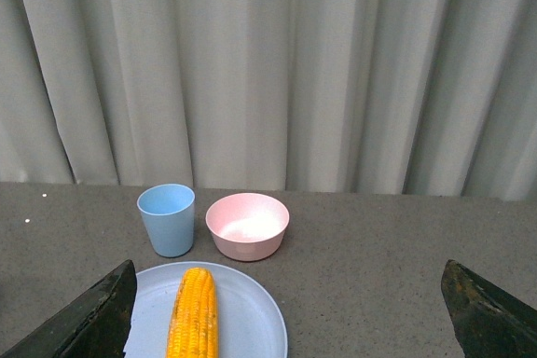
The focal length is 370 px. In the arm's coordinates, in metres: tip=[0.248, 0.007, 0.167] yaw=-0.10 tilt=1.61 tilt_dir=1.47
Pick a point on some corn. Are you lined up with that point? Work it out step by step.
Corn: at (191, 351)
Going straight down, the gripper lands: below the picture
Gap right in the picture ≈ -0.070 m
Gap up in the picture ≈ 0.152 m
Picture right, in the arm's axes = (cos(yaw), sin(yaw)) = (cos(-0.10), sin(-0.10)) = (0.995, -0.100)
Picture up, in the arm's axes = (-sin(yaw), cos(yaw)) = (0.100, 0.995)
Move = gap right × picture right + gap up × picture up = -0.070 × (0.995, -0.100) + 0.152 × (0.100, 0.995) = (-0.054, 0.158) m
Goal = tip + move = (0.248, 0.007) + (-0.054, 0.158) = (0.194, 0.165) m
Length of the move = √((-0.054)² + 0.158²) = 0.167 m
Lined up (within 0.02 m)? 0.167 ≥ 0.02, so no
